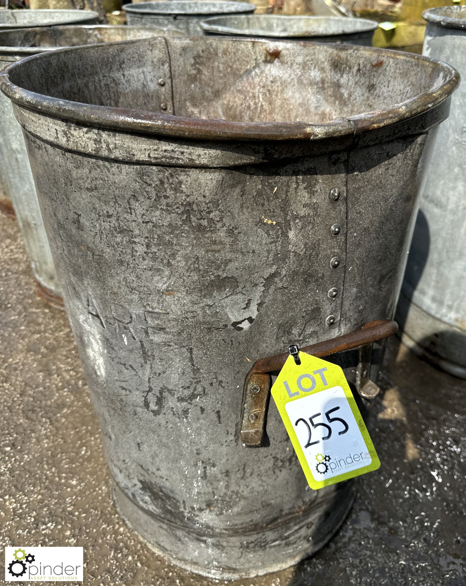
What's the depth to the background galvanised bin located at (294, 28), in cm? 182.5 cm
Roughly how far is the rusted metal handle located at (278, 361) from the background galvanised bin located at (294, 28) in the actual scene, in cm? 122.6 cm
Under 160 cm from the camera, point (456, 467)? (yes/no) yes
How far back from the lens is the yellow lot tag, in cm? 87.6 cm
